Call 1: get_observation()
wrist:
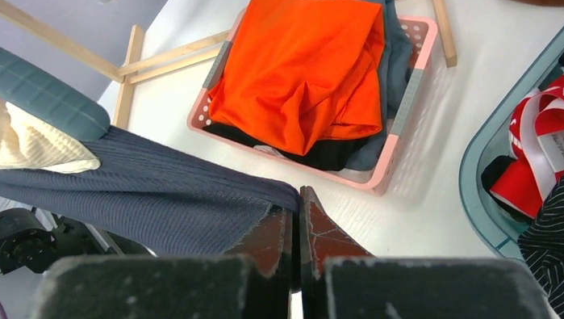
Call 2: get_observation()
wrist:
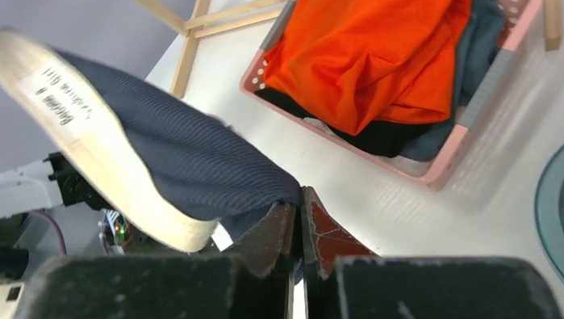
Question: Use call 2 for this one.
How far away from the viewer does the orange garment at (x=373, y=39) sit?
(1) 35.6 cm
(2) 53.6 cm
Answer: (1)

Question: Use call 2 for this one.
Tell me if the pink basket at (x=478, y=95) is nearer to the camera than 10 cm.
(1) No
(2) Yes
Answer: (1)

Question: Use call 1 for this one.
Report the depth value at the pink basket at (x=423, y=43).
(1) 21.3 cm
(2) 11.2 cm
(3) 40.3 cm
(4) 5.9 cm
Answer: (3)

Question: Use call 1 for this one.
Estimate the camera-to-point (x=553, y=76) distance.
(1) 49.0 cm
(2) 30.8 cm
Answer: (2)

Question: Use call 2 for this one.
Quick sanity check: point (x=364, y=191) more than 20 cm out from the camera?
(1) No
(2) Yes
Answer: (2)

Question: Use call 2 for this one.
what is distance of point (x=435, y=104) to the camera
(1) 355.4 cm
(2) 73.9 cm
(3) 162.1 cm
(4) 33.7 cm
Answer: (4)

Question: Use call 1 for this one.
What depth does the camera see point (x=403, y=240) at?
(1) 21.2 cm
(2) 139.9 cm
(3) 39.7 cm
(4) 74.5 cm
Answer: (3)

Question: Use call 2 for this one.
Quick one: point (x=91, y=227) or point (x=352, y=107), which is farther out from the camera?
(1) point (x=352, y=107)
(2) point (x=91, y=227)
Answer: (2)

